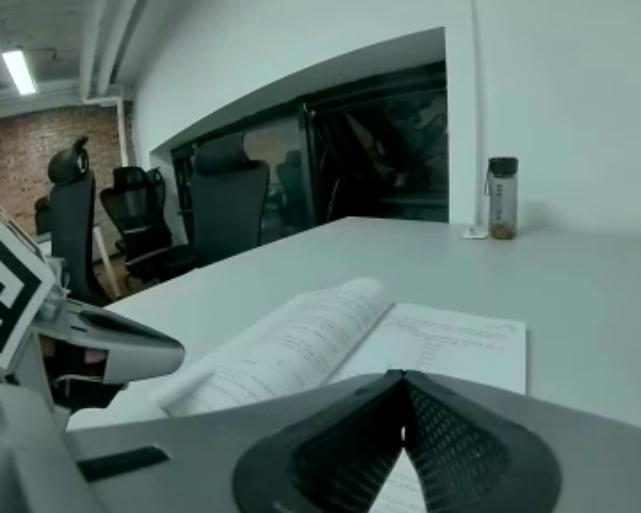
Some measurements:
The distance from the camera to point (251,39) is 119.0 cm.
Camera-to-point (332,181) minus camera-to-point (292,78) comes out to 53.8 cm.
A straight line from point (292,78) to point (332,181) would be 67.2 cm long.
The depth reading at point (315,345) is 28.0 cm.
